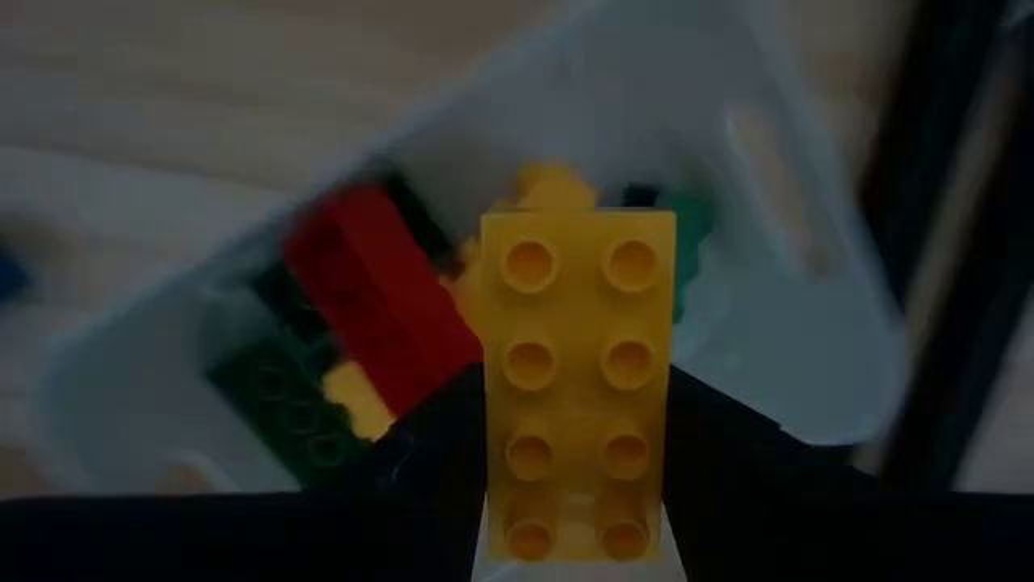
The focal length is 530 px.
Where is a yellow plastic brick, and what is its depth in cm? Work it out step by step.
Location: (575, 265)
Edges: (485, 386), (666, 386)
Size in the image = 666 − 485 = 181 px
Actual size ≈ 3.0 cm
Distance = focal length × actual size / size in the image = 530 × 3.0 / 181 = 8.8 cm
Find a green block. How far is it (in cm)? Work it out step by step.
Location: (275, 396)
Edges: (260, 438), (318, 386)
Size in the image = √((318 − 260)² + (438 − 386)²) = 78 px
Actual size ≈ 2.8 cm
Distance = focal length × actual size / size in the image = 530 × 2.8 / 78 = 19.0 cm
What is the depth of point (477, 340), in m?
0.158
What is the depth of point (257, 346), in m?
0.183
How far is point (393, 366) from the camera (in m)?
0.160
